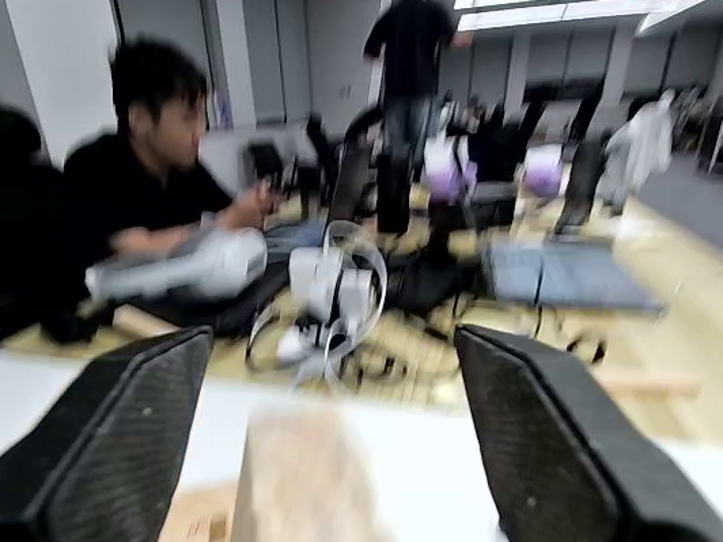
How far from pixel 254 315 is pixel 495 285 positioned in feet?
1.28

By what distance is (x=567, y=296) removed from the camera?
0.65 metres

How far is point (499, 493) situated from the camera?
0.08 meters

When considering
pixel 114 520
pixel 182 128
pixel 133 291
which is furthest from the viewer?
pixel 182 128

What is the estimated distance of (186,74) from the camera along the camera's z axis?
3.075 feet

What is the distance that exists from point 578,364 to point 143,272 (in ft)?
2.22

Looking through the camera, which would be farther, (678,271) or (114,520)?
(678,271)

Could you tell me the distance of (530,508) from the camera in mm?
65

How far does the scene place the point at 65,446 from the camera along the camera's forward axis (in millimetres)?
53

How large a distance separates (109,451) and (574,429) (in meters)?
0.07

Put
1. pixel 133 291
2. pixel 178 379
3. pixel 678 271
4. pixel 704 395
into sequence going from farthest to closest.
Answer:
1. pixel 678 271
2. pixel 133 291
3. pixel 704 395
4. pixel 178 379

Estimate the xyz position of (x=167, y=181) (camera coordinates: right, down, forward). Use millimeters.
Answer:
(-478, -220, 1011)

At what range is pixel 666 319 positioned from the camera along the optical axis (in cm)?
59.1

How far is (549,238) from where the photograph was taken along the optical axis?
0.95 meters

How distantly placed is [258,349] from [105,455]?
494 mm

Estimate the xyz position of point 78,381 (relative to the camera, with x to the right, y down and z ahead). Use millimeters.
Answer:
(-47, 18, 64)

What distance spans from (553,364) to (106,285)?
71.8cm

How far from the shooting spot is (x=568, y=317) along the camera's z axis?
60.5 centimetres

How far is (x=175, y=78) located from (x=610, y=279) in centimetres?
94.8

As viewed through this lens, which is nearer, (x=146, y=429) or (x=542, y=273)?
(x=146, y=429)

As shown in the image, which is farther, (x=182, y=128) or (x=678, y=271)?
(x=182, y=128)

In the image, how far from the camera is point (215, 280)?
608mm

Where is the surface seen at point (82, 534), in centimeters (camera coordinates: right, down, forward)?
(-3.9, 3.6, 5.1)
